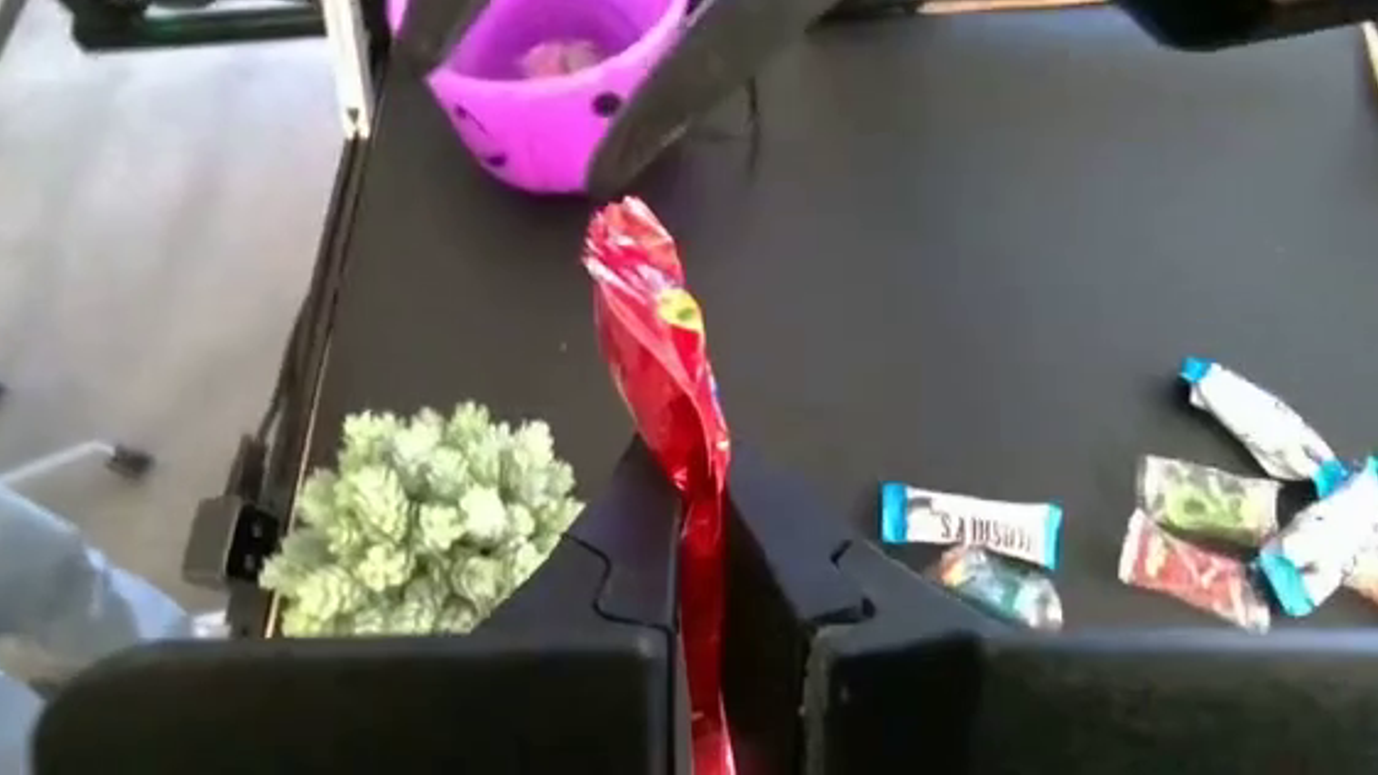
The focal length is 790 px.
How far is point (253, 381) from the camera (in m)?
1.42
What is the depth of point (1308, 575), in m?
0.40
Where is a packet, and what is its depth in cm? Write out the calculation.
Location: (1165, 567)
Opposite edges: (1123, 543), (1259, 594)
Size in pixels = sqrt((1259 - 1123)**2 + (594 - 543)**2) = 145 px
Actual size ~ 7.1 cm
Depth = focal length * actual size / size in pixels = 790 * 7.1 / 145 = 38.7 cm
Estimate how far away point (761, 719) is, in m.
0.07
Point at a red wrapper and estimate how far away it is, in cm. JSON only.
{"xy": [648, 312], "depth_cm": 9.2}
